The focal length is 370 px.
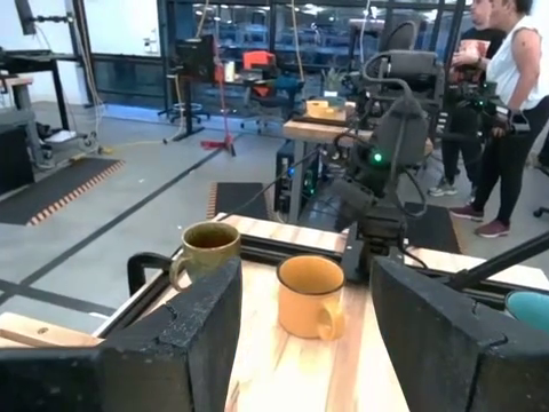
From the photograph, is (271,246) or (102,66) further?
(102,66)

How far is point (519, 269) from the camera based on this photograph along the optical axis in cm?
82.0

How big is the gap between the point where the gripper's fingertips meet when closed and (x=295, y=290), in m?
0.482

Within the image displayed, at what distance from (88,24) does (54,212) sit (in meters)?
3.495

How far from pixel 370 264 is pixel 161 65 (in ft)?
16.424

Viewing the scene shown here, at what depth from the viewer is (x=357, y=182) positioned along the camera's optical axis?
541 mm

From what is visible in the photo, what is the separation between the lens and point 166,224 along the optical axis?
8.399 ft

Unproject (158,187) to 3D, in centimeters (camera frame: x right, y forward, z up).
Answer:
(-98.9, 314.2, 16.0)

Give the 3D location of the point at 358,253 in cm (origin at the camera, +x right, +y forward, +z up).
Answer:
(18.1, 80.0, -10.3)

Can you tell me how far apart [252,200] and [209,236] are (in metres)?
2.133

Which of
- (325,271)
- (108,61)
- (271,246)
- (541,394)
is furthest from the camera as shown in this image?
(108,61)

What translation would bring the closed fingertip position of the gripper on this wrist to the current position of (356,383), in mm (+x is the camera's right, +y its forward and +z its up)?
(108, 420, -237)

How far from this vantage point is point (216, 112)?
5.007m

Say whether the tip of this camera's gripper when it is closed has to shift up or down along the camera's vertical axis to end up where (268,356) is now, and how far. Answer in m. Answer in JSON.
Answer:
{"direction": "down", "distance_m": 0.213}

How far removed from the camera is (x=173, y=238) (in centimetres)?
238.9

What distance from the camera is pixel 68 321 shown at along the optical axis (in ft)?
5.381

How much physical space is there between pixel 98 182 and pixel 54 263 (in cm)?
127.6

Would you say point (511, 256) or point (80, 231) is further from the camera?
point (80, 231)

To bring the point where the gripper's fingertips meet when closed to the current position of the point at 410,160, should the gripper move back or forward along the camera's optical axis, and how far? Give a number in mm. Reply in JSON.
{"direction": "forward", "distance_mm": 358}

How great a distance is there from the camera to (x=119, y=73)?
16.671 feet

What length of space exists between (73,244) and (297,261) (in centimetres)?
202.3

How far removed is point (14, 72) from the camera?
9.954 feet

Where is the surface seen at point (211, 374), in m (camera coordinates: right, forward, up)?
(-0.013, 0.072, -0.033)

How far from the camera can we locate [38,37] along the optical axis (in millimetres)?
3445

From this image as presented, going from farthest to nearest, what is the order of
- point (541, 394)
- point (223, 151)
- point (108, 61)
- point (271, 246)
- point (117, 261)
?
point (108, 61), point (223, 151), point (117, 261), point (271, 246), point (541, 394)

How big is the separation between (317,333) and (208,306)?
568mm

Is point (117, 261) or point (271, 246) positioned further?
point (117, 261)
